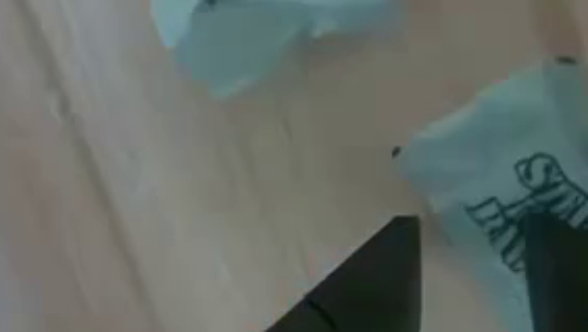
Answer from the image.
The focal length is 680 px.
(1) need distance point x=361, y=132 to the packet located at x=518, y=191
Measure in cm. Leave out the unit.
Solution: 2.9
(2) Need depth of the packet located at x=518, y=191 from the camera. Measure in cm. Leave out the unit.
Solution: 10.9
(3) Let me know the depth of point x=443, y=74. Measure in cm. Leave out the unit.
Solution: 11.0
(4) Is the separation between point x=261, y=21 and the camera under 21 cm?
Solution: Yes
